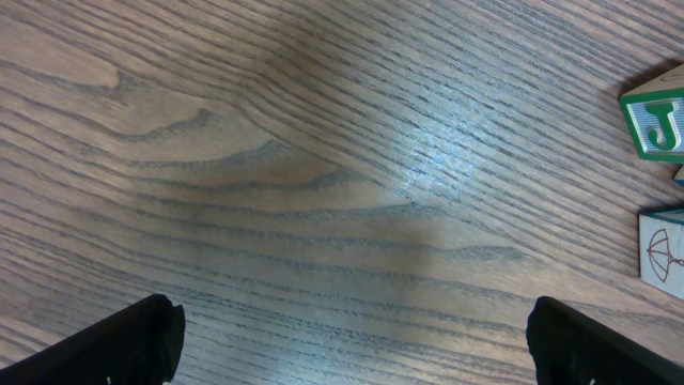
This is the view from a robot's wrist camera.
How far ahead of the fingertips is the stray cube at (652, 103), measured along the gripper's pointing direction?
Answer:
5.7 cm.
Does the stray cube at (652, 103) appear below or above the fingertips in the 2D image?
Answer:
Above.
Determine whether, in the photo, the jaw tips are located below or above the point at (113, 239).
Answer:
Below.
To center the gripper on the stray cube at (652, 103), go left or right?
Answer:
Right.
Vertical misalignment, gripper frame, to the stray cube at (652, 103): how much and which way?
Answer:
4.6 cm up.
